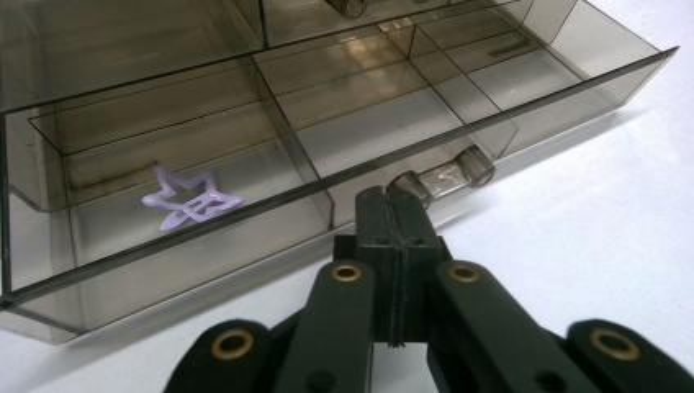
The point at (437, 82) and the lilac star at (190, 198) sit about 11.7 cm from each other.
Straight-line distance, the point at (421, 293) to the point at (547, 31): 17.5 cm.
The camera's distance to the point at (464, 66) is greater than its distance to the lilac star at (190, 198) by 5.4 cm.
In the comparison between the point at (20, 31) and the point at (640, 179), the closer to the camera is the point at (20, 31).
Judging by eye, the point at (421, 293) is 7.3 cm from the camera.
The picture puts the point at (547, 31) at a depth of 18.2 cm.
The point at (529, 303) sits 11.3 cm from the camera.
